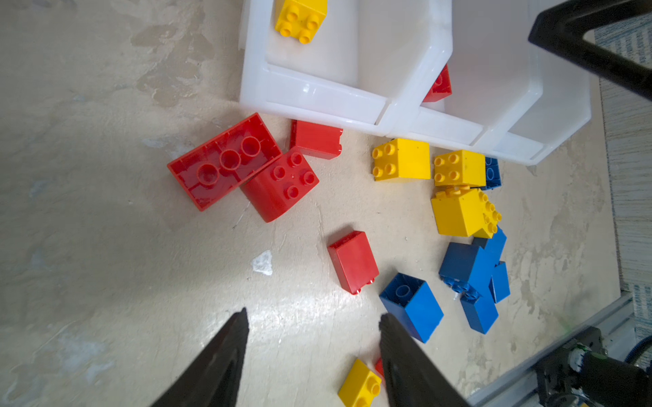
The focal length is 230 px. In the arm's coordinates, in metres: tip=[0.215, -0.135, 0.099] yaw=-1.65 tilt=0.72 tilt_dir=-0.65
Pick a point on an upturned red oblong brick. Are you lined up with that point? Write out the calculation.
Upturned red oblong brick: at (222, 162)
Going straight down, the gripper lands at: (269, 283)
Gap right in the picture ≈ -0.037 m
Gap up in the picture ≈ 0.077 m
Picture right, in the arm's axes = (cos(yaw), sin(yaw)) = (cos(-1.65), sin(-1.65)) = (-0.079, -0.997)
Picture up, in the arm's axes = (-sin(yaw), cos(yaw)) = (0.997, -0.079)
Move = gap right * picture right + gap up * picture up = -0.037 * (-0.079, -0.997) + 0.077 * (0.997, -0.079) = (0.080, 0.031) m
New position = tip + move = (0.215, -0.135) + (0.080, 0.031) = (0.295, -0.104) m
Length of the move = sqrt(0.080^2 + 0.031^2) = 0.086 m
Lined up (within 0.02 m)? 0.086 >= 0.02, so no
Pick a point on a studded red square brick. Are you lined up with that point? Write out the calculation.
Studded red square brick: at (280, 182)
Going straight down, the gripper lands at: (269, 283)
Gap right in the picture ≈ 0.002 m
Gap up in the picture ≈ 0.068 m
Picture right, in the arm's axes = (cos(yaw), sin(yaw)) = (cos(-1.65), sin(-1.65)) = (-0.079, -0.997)
Picture up, in the arm's axes = (-sin(yaw), cos(yaw)) = (0.997, -0.079)
Move = gap right * picture right + gap up * picture up = 0.002 * (-0.079, -0.997) + 0.068 * (0.997, -0.079) = (0.068, -0.007) m
New position = tip + move = (0.215, -0.135) + (0.068, -0.007) = (0.283, -0.142) m
Length of the move = sqrt(0.068^2 + (-0.007)^2) = 0.068 m
Lined up (within 0.02 m)? 0.068 >= 0.02, so no
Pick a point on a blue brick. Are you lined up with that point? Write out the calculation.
Blue brick: at (411, 305)
Going straight down, the gripper lands at: (269, 283)
Gap right in the picture ≈ 0.112 m
Gap up in the picture ≈ -0.022 m
Picture right, in the arm's axes = (cos(yaw), sin(yaw)) = (cos(-1.65), sin(-1.65)) = (-0.079, -0.997)
Picture up, in the arm's axes = (-sin(yaw), cos(yaw)) = (0.997, -0.079)
Move = gap right * picture right + gap up * picture up = 0.112 * (-0.079, -0.997) + (-0.022) * (0.997, -0.079) = (-0.031, -0.110) m
New position = tip + move = (0.215, -0.135) + (-0.031, -0.110) = (0.184, -0.245) m
Length of the move = sqrt((-0.031)^2 + (-0.110)^2) = 0.114 m
Lined up (within 0.02 m)? 0.114 >= 0.02, so no
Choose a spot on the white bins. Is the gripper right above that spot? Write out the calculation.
White bins: at (317, 95)
Going straight down, the gripper lands at: (269, 283)
Gap right in the picture ≈ 0.018 m
Gap up in the picture ≈ 0.121 m
Picture right, in the arm's axes = (cos(yaw), sin(yaw)) = (cos(-1.65), sin(-1.65)) = (-0.079, -0.997)
Picture up, in the arm's axes = (-sin(yaw), cos(yaw)) = (0.997, -0.079)
Move = gap right * picture right + gap up * picture up = 0.018 * (-0.079, -0.997) + 0.121 * (0.997, -0.079) = (0.119, -0.028) m
New position = tip + move = (0.215, -0.135) + (0.119, -0.028) = (0.334, -0.163) m
Length of the move = sqrt(0.119^2 + (-0.028)^2) = 0.122 m
Lined up (within 0.02 m)? 0.122 >= 0.02, so no
